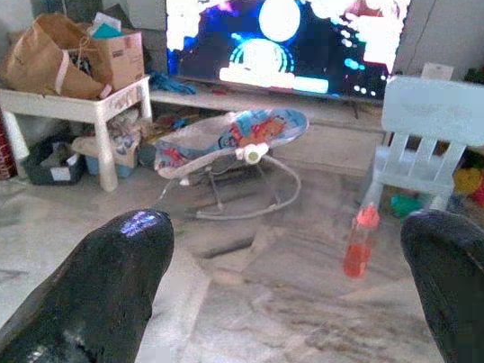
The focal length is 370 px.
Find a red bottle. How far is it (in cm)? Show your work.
Location: (365, 224)
Endpoints: (349, 237), (373, 243)
Apparent size = √((373 − 349)² + (243 − 237)²) = 25 px
Physical size ≈ 8.1 cm
Depth = focal length × physical size ÷ apparent size = 370 × 8.1 ÷ 25 = 119.9 cm
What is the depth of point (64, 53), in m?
1.273
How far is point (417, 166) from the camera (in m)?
1.305
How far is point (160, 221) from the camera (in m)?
0.097
